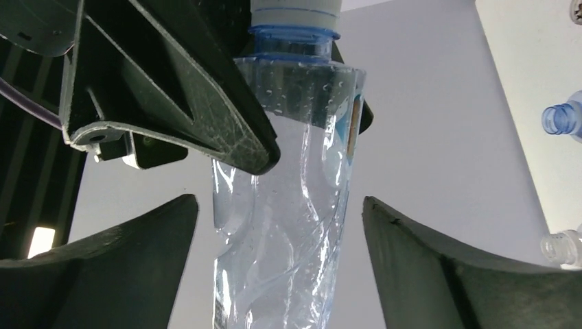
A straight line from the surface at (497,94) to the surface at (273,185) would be 82 centimeters long.
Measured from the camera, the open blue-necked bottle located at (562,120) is 29 centimeters away.
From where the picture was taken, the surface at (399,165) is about 73 centimeters away.
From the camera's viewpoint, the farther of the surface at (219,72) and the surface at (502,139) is the surface at (502,139).
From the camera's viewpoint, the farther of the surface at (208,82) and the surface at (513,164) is the surface at (513,164).
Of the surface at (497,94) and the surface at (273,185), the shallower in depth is the surface at (273,185).
